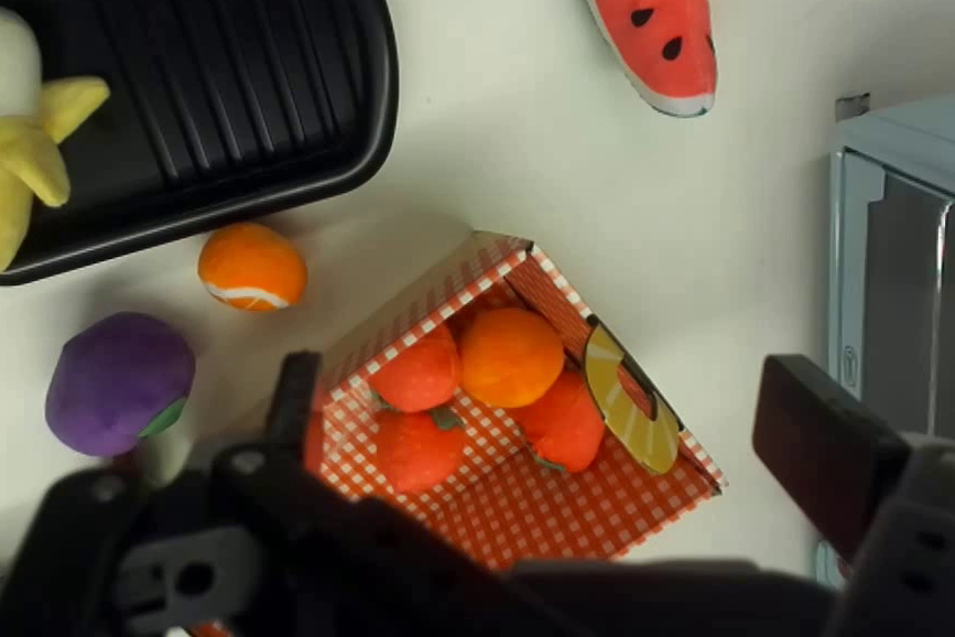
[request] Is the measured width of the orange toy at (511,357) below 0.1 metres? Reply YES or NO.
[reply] YES
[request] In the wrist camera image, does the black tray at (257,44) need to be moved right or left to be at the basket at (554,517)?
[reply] right
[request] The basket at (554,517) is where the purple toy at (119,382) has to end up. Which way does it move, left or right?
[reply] right
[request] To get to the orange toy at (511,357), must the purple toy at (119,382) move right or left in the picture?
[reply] right
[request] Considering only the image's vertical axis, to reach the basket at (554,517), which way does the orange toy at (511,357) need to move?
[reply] down
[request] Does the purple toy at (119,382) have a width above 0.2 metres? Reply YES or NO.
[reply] NO
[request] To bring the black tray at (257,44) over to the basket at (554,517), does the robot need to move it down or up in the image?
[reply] down
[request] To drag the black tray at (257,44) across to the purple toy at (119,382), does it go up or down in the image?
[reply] down
